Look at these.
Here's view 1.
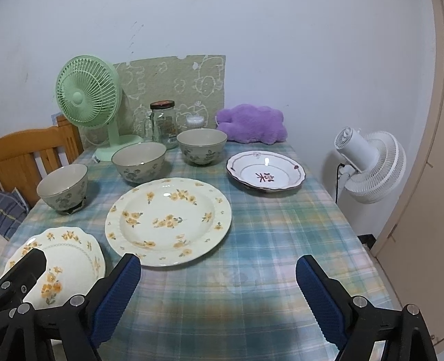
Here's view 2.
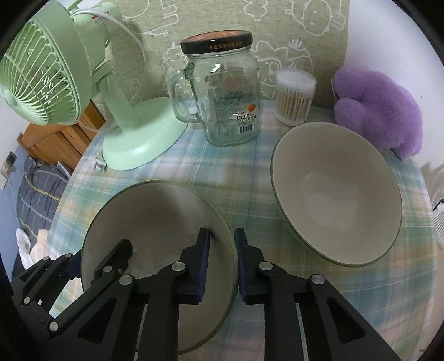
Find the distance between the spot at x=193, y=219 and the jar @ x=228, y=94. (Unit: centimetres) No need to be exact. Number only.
12
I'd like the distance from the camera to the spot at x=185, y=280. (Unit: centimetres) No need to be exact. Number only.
7
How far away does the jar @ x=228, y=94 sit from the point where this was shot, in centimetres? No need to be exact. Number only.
15
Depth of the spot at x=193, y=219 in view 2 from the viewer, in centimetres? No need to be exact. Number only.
13
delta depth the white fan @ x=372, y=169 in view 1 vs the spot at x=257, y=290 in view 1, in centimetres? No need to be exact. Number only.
35
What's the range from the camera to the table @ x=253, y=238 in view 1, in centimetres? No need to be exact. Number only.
33
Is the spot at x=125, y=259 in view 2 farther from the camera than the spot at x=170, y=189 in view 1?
no
